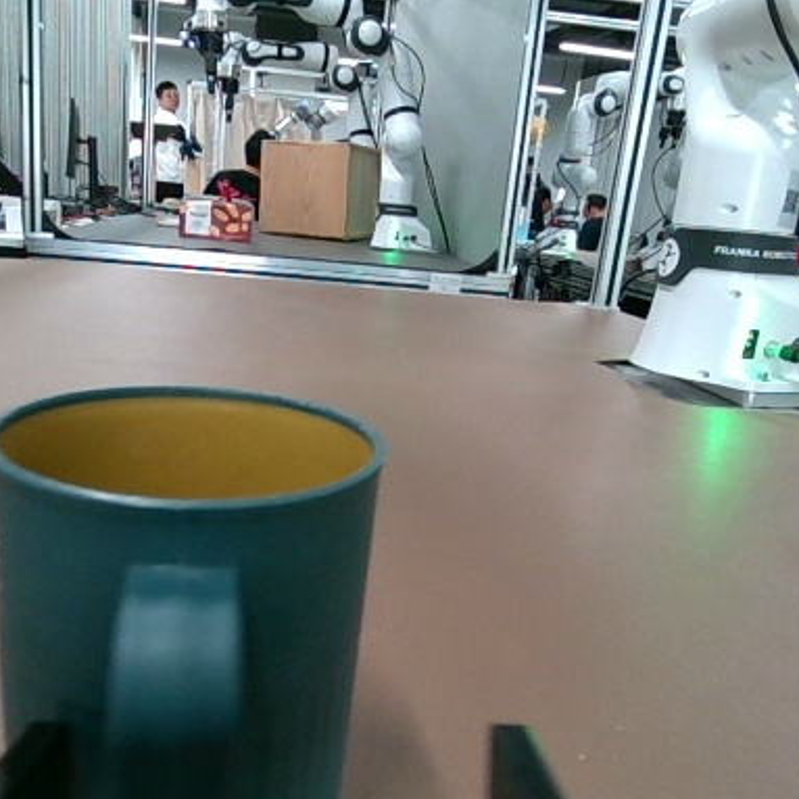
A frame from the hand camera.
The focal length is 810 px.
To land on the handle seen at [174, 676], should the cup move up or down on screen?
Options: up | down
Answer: down
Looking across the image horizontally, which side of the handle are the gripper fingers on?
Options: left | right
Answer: right
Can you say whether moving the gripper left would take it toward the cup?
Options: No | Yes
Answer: Yes
